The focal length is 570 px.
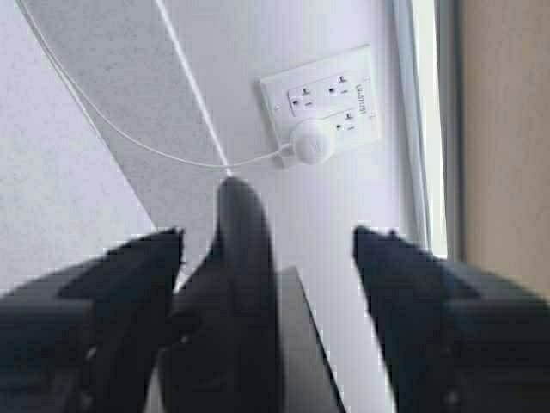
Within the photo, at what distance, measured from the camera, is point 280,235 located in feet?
1.816

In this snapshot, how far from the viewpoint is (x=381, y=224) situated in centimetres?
57.2

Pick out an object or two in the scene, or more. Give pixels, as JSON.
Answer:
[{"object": "black loop handle", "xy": [245, 284]}]

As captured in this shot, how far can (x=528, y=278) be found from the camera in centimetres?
51.9
